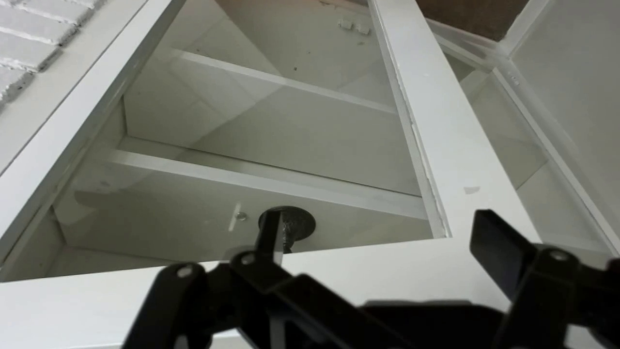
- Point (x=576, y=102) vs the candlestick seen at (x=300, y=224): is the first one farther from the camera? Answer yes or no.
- yes
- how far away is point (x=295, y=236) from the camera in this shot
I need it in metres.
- about 0.63 m
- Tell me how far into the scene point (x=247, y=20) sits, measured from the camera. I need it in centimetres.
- about 109 cm
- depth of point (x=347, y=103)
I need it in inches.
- about 32 in
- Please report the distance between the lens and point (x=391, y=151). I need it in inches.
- about 36 in
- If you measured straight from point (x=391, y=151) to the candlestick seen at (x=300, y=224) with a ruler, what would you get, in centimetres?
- about 41 cm
